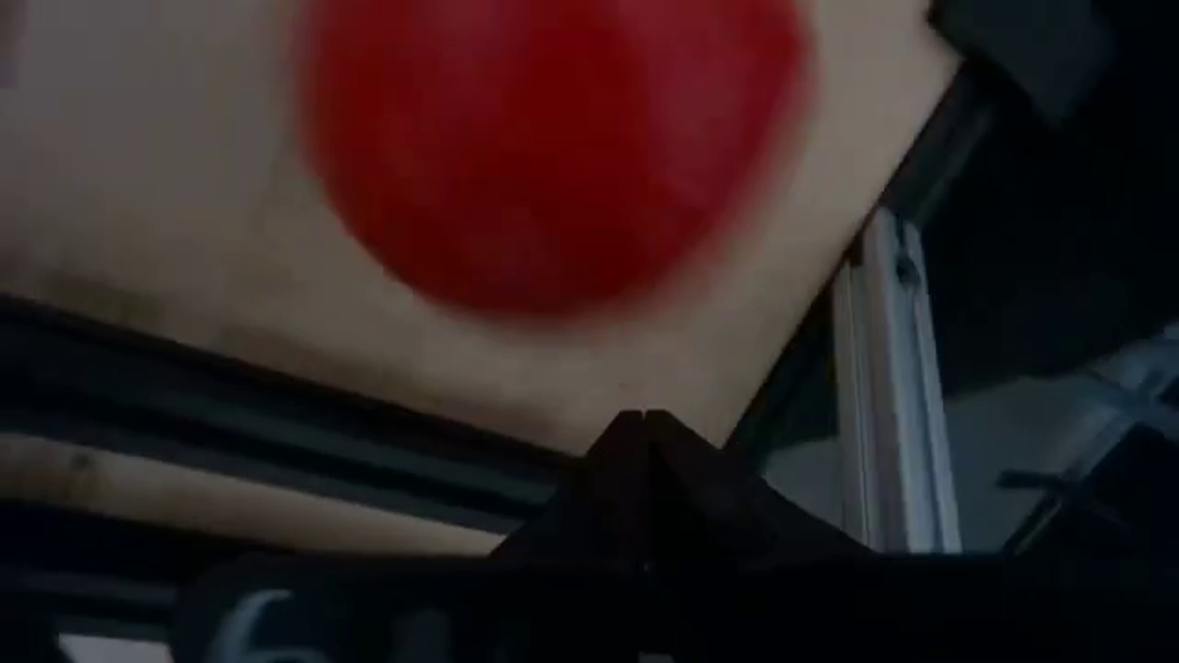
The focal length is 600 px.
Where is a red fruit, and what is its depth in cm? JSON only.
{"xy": [538, 131], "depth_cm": 16.1}
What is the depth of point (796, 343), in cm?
21.5
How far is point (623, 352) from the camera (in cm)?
20.2
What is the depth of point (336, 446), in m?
0.16
